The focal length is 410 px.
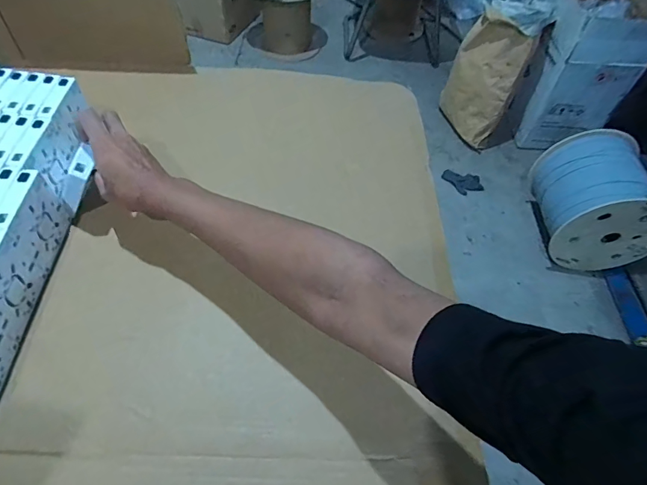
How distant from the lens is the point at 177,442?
1.230 feet

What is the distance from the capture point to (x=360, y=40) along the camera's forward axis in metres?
2.159

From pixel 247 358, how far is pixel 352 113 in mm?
427

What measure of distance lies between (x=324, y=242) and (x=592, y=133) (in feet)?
4.845

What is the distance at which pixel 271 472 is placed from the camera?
1.201ft

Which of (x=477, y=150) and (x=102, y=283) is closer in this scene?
(x=102, y=283)

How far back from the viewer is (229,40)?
2096mm

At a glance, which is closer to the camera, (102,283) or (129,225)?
(102,283)

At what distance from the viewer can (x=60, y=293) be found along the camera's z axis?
1.526 feet

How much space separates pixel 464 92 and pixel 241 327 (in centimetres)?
158.7

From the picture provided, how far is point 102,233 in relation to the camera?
520mm

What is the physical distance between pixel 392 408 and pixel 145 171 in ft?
1.189

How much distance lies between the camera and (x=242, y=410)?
40.0 centimetres

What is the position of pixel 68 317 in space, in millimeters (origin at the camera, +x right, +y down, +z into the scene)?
(-279, 83, 443)

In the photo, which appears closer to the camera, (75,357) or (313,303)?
(313,303)

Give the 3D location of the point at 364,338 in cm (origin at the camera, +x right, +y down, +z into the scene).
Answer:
(3.0, 7.0, 29.6)

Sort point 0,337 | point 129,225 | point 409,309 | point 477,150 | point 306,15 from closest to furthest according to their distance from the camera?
point 409,309 → point 0,337 → point 129,225 → point 477,150 → point 306,15

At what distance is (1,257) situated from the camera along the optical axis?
1.330ft

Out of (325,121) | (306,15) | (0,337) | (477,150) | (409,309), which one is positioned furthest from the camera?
(306,15)

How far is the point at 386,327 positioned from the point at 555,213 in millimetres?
1343

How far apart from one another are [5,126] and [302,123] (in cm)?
40.0

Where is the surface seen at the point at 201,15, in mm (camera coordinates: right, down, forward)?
(-592, -1089, 2039)

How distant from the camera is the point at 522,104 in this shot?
171.3 centimetres
